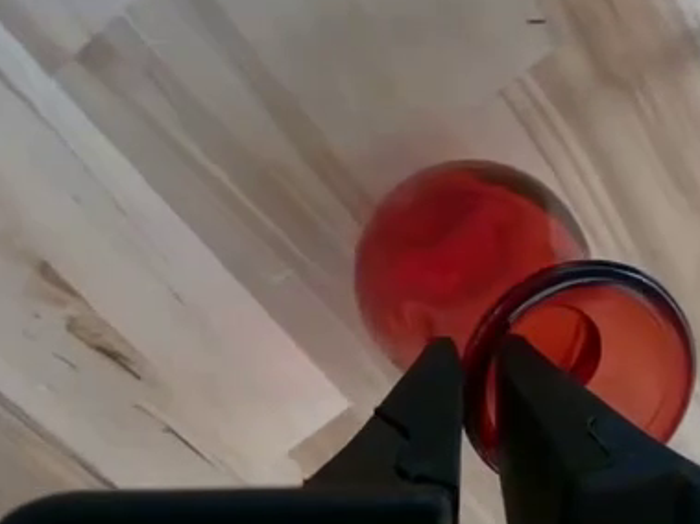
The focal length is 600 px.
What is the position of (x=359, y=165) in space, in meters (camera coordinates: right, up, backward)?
(0.004, 0.031, -0.194)

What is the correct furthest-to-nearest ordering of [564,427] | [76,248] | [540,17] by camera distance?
[76,248], [540,17], [564,427]

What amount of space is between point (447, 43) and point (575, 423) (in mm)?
141

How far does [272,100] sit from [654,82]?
4.75 inches

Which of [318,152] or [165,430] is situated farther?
[165,430]

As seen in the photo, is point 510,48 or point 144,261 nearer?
point 510,48

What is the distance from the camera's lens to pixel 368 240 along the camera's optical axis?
178 millimetres

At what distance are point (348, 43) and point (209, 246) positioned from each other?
0.260 feet

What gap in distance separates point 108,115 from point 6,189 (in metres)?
0.04

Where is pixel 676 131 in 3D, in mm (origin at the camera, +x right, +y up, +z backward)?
(107, 43, -184)

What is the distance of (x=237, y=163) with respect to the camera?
196 mm

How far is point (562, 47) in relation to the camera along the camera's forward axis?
0.18 meters

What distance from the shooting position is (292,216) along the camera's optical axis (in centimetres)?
20.0

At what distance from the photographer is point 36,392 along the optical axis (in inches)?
8.81

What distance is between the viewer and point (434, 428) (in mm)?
70

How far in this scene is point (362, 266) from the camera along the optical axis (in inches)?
7.05

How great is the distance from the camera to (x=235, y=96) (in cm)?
19.0

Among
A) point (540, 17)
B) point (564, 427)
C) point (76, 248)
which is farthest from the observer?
point (76, 248)

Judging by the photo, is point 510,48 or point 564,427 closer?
point 564,427

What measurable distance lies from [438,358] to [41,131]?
160mm

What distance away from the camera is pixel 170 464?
0.754 ft

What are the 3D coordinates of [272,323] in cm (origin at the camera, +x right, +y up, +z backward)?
(-2.6, -2.1, -21.1)

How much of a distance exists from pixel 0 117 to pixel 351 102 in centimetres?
10.7
